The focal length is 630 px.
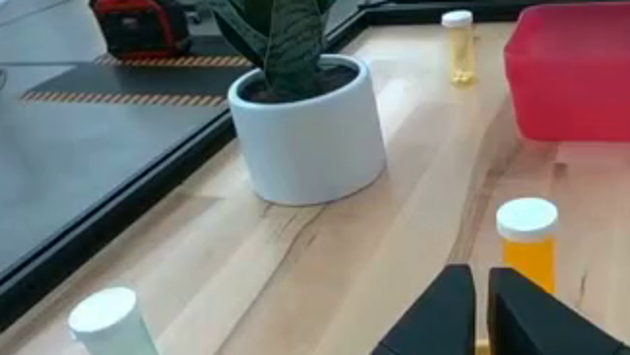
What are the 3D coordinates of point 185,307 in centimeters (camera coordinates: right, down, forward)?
(-5.9, 6.1, 30.6)

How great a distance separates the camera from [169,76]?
8.888 feet

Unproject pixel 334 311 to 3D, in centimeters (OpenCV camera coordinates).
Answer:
(0.9, 5.8, 27.6)

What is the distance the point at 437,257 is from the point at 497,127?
0.118m

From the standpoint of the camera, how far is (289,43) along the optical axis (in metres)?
0.385

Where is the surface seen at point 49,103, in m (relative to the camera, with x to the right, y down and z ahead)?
(-1.059, -0.299, 2.768)

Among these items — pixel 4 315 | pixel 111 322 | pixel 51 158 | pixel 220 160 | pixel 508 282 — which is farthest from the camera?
pixel 51 158

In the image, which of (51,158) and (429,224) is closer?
(429,224)

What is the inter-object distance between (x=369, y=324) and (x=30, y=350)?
0.522 ft

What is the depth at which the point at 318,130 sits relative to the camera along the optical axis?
360 millimetres

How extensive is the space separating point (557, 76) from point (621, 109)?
0.041 m

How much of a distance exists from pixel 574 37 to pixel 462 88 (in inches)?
3.20

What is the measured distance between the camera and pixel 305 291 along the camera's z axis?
292 mm

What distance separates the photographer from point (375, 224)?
320 millimetres

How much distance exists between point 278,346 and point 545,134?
19.6 cm

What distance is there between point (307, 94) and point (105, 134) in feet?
6.918

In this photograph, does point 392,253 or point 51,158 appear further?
point 51,158

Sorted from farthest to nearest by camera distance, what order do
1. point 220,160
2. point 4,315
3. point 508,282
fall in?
point 220,160 > point 4,315 > point 508,282

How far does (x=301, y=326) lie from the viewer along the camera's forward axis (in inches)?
10.82

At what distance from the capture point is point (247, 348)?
0.895 feet

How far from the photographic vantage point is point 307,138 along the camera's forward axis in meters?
0.361

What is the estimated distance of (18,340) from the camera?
12.55 inches

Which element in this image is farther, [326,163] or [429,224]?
[326,163]
